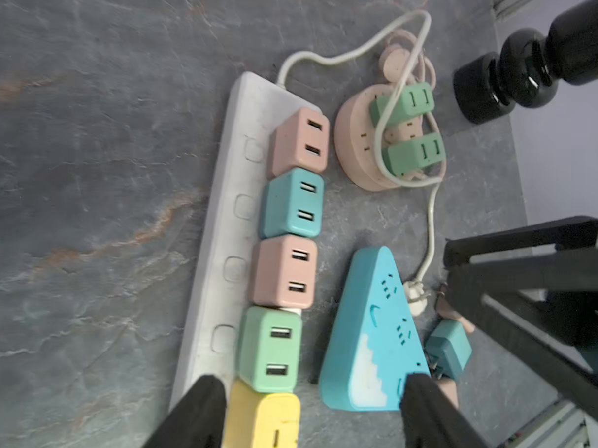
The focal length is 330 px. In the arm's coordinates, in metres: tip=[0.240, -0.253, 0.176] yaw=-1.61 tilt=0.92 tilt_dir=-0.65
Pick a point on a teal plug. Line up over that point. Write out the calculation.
Teal plug: pixel (269, 344)
Where the gripper would land: (161, 335)
Error right in the image: about 0.038 m
Error up in the image: about -0.001 m
Image right, in the arm's axes = (cos(yaw), sin(yaw)) = (cos(-1.61), sin(-1.61)) = (-0.039, -0.999)
Image up, in the arm's axes = (-sin(yaw), cos(yaw)) = (0.999, -0.039)
Move = error right * image right + error up * image up = 0.038 * (-0.039, -0.999) + (-0.001) * (0.999, -0.039) = (-0.002, -0.038) m
New position = tip + move = (0.240, -0.253) + (-0.002, -0.038) = (0.238, -0.291) m
Length of the move = sqrt((-0.002)^2 + (-0.038)^2) = 0.038 m
Already lined up (within 0.02 m)? 0.038 >= 0.02, so no
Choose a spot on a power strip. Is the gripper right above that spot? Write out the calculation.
Power strip: pixel (262, 104)
Where the gripper would land: (161, 335)
Error right in the image: about 0.049 m
Error up in the image: about 0.159 m
Image right, in the arm's axes = (cos(yaw), sin(yaw)) = (cos(-1.61), sin(-1.61)) = (-0.039, -0.999)
Image up, in the arm's axes = (-sin(yaw), cos(yaw)) = (0.999, -0.039)
Move = error right * image right + error up * image up = 0.049 * (-0.039, -0.999) + 0.159 * (0.999, -0.039) = (0.157, -0.055) m
New position = tip + move = (0.240, -0.253) + (0.157, -0.055) = (0.397, -0.308) m
Length of the move = sqrt(0.157^2 + (-0.055)^2) = 0.166 m
Lined up (within 0.02 m)? 0.166 >= 0.02, so no
